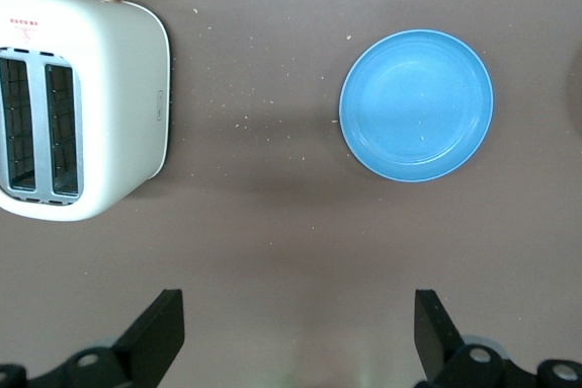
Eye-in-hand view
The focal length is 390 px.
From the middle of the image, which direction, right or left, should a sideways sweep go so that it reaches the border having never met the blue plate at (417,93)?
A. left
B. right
A
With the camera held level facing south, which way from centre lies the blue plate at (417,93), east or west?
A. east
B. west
B
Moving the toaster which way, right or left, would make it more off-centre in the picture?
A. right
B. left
B
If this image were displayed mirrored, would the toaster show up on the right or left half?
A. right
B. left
A
